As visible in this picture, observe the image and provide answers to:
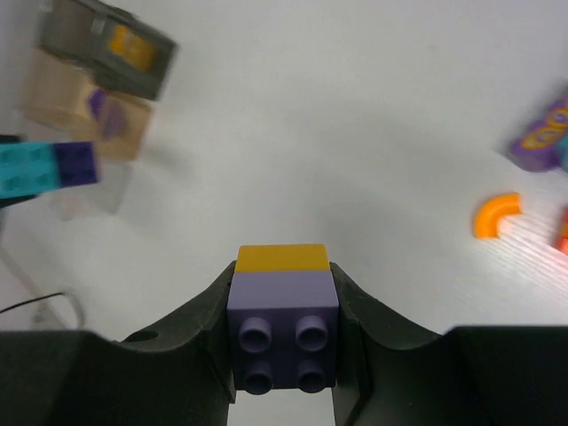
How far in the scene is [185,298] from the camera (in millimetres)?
407

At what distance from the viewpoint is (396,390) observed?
0.055m

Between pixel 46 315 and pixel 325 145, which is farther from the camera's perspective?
pixel 46 315

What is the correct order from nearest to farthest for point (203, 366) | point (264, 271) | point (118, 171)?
1. point (203, 366)
2. point (264, 271)
3. point (118, 171)

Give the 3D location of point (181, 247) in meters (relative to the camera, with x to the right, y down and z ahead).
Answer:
(-0.125, 0.037, 0.408)

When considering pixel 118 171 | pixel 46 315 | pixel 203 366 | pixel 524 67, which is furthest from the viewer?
pixel 46 315

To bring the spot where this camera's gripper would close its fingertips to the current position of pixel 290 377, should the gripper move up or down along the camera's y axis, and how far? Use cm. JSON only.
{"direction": "down", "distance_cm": 2.4}

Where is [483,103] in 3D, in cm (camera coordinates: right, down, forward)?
(14.9, -8.6, 26.4)

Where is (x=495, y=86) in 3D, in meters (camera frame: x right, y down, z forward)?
(0.156, -0.097, 0.260)

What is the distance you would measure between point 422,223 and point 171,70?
0.328m

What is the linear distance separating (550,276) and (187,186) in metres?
0.349

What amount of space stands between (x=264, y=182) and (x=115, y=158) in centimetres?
19.7

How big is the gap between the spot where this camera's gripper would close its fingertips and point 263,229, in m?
0.209

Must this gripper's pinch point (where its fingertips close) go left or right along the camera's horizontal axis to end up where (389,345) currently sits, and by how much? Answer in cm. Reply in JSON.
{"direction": "right", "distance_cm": 1.9}

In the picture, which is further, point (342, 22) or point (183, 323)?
point (342, 22)

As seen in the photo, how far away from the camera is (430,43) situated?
28.0 centimetres

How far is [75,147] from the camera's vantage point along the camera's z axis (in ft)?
0.792

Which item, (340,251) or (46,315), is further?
(46,315)

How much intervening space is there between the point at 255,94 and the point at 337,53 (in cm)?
9.2

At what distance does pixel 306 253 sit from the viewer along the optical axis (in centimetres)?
12.1

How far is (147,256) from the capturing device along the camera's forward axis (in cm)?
43.4

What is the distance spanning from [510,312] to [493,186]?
9.5 cm

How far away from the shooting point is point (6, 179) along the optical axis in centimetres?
20.9

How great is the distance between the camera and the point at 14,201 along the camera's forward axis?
0.232 meters

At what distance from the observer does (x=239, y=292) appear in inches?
4.04

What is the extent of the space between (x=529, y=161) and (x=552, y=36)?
0.093 m

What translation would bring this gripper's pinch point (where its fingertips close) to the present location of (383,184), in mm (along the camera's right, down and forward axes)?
(84, -50, 152)
